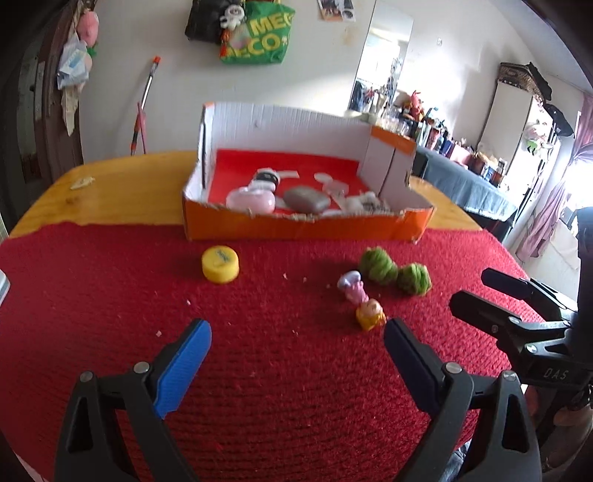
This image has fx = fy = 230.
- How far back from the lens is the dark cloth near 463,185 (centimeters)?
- 88.0 cm
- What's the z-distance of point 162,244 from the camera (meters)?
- 0.187 m
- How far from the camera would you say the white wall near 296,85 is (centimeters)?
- 103.2 cm
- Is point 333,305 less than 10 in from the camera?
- yes
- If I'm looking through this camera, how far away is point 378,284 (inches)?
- 8.0 in
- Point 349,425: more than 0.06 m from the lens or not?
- yes
